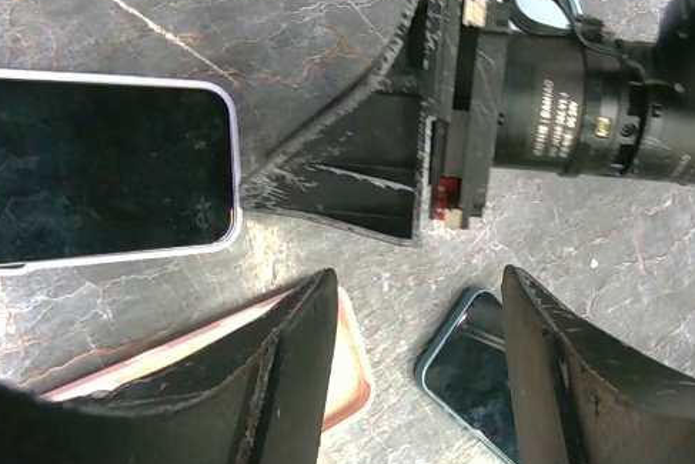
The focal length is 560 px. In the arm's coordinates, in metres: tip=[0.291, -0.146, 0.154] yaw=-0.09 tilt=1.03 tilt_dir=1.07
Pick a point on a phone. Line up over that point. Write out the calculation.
Phone: pixel (89, 167)
Going straight down, the gripper lands at: (258, 256)
Error right in the image ≈ -0.072 m
Error up in the image ≈ 0.039 m
Image right, in the arm's axes = (cos(yaw), sin(yaw)) = (cos(-0.09), sin(-0.09)) = (0.996, -0.090)
Image up, in the arm's axes = (-sin(yaw), cos(yaw)) = (0.090, 0.996)
Move = error right × image right + error up × image up = -0.072 × (0.996, -0.090) + 0.039 × (0.090, 0.996) = (-0.068, 0.045) m
Target = tip + move = (0.291, -0.146) + (-0.068, 0.045) = (0.223, -0.101) m
Distance to move = √((-0.068)² + 0.045²) = 0.082 m
Lined up to begin with (within 0.02 m)? 0.082 ≥ 0.02, so no
